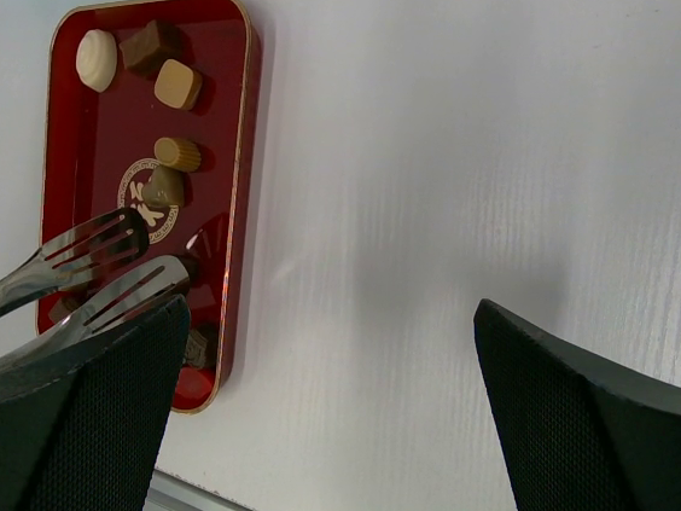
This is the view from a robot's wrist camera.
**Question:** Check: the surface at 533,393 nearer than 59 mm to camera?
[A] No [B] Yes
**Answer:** A

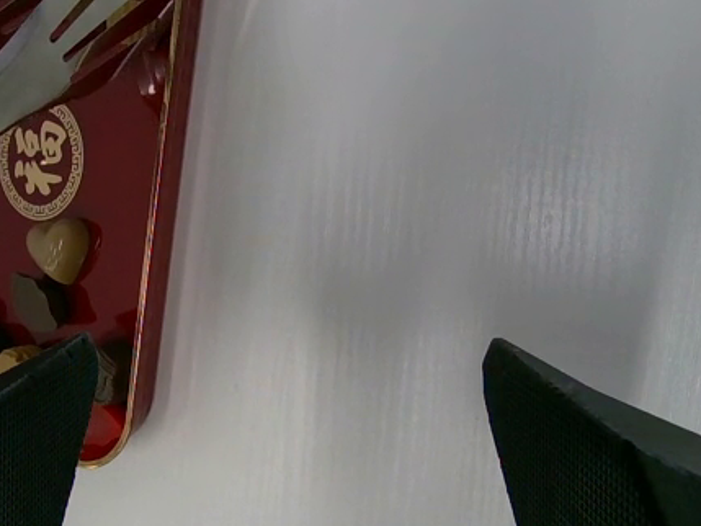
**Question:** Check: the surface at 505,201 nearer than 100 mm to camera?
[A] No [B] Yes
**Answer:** A

